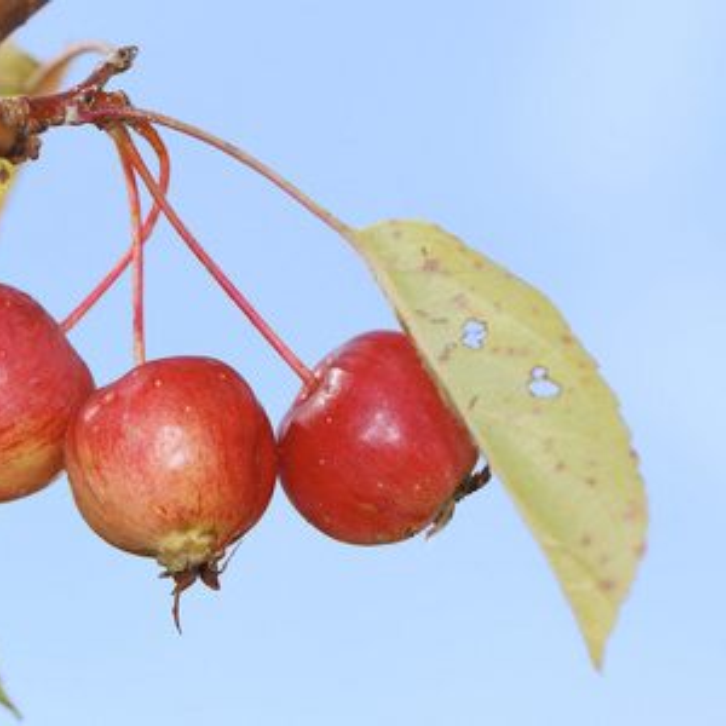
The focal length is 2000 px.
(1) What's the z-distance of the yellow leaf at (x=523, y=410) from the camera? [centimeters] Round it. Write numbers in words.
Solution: Twenty-two centimetres
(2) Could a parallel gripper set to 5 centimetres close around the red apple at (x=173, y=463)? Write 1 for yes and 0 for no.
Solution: 1
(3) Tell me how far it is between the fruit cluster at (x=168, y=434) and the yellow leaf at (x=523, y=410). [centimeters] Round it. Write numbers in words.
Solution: Four centimetres
